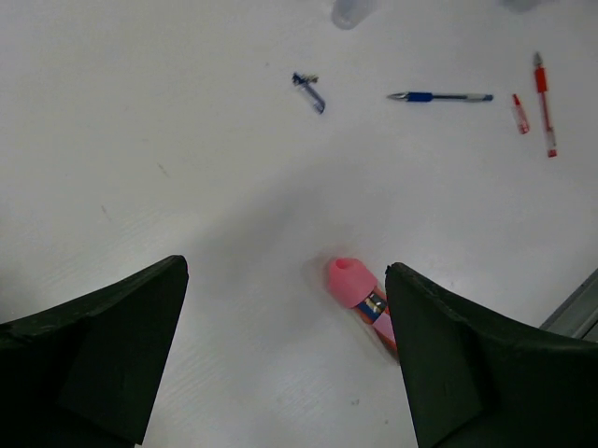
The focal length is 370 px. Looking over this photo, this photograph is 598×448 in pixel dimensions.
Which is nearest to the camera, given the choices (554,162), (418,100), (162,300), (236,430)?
(162,300)

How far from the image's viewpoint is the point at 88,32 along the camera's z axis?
0.342 m

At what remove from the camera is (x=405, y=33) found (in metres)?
0.424

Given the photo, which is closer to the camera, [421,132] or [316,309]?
[316,309]

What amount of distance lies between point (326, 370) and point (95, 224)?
25.6 cm

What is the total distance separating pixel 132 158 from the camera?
34.0 centimetres

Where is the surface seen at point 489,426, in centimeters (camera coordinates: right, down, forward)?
(3.7, 3.9, 7.1)

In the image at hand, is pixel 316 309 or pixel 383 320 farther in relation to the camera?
pixel 316 309

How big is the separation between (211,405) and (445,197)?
32.4cm

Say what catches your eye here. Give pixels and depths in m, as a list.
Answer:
- pink block (357, 292): 0.336 m

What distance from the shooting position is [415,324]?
112 mm

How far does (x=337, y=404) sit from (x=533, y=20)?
53.0 cm

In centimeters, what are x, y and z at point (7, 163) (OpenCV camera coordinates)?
(-25.3, -5.5, 31.5)

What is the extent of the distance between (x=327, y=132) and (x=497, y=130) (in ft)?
0.710

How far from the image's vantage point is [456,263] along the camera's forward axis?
1.338 feet

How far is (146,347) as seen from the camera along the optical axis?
0.372ft

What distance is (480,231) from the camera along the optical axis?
41.9 centimetres

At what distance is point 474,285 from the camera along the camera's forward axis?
0.410m
